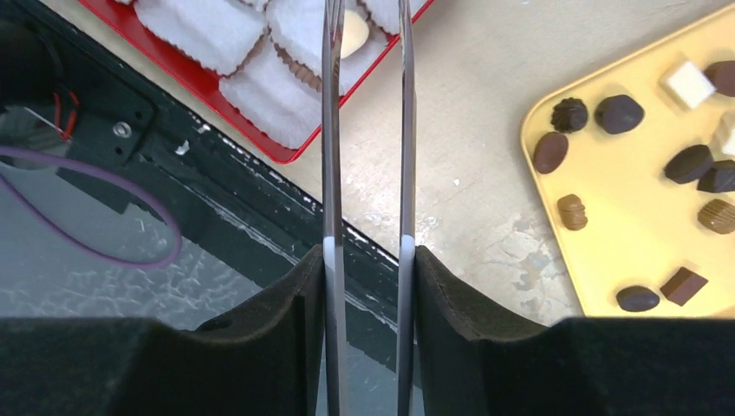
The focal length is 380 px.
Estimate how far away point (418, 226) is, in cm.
36.9
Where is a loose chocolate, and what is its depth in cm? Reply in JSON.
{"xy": [550, 152], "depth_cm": 31.6}
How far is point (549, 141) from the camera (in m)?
0.313
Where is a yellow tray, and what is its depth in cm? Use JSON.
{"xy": [607, 173], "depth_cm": 34.1}
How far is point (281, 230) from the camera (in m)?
0.369
